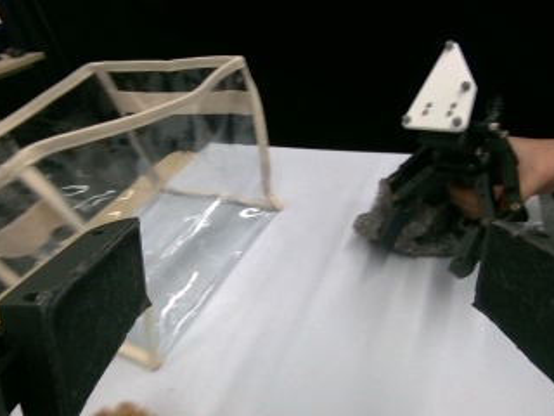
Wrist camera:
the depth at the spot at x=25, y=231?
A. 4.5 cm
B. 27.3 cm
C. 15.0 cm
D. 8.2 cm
B. 27.3 cm
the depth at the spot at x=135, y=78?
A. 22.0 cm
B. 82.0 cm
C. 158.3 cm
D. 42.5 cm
D. 42.5 cm
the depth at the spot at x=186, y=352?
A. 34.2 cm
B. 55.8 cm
A. 34.2 cm
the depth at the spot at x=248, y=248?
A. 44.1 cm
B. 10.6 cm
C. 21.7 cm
A. 44.1 cm
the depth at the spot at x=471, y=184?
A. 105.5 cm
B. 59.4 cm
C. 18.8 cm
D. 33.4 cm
D. 33.4 cm
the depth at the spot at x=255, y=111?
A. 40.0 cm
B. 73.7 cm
A. 40.0 cm
